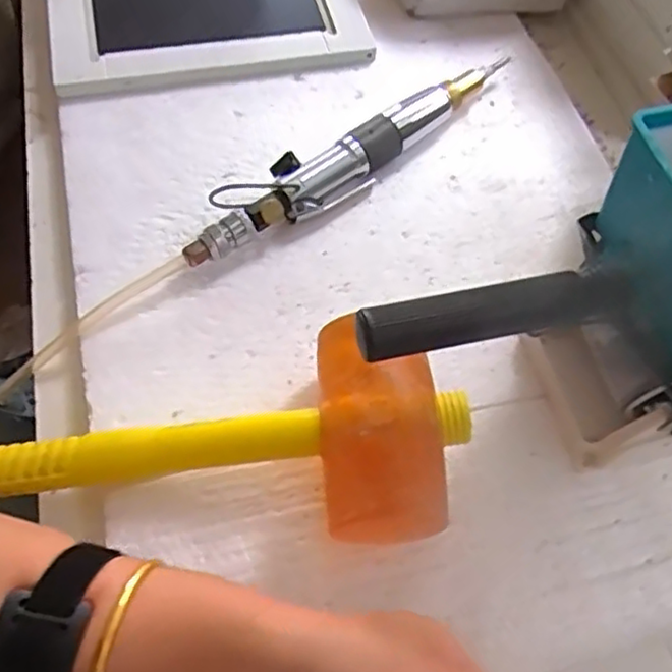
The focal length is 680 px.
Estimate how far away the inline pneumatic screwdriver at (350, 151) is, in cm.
49.3
